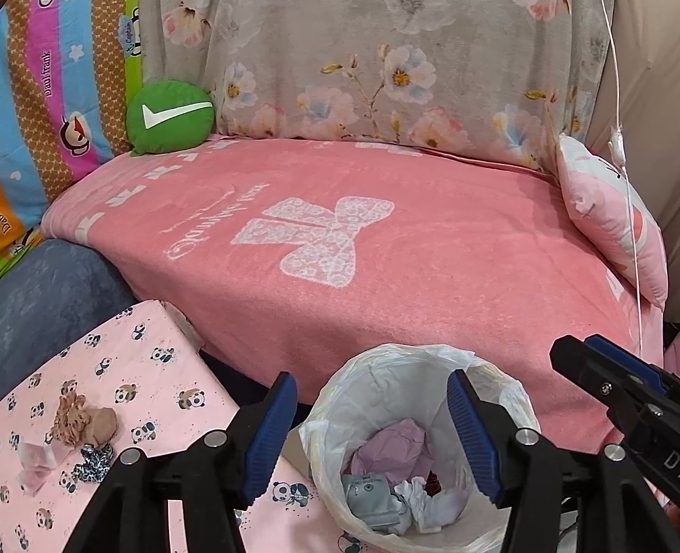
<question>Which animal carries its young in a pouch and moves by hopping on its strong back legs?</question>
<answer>A kangaroo carries its young in a pouch and hops on its back legs.</answer>
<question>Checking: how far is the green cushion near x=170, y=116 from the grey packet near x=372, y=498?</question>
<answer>48.0 inches</answer>
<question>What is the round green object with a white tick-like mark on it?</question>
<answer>A cushion</answer>
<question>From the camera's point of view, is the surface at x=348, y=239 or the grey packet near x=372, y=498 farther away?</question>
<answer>The surface at x=348, y=239</answer>
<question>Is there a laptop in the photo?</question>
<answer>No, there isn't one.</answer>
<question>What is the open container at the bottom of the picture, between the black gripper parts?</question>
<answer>A lined waste bin</answer>
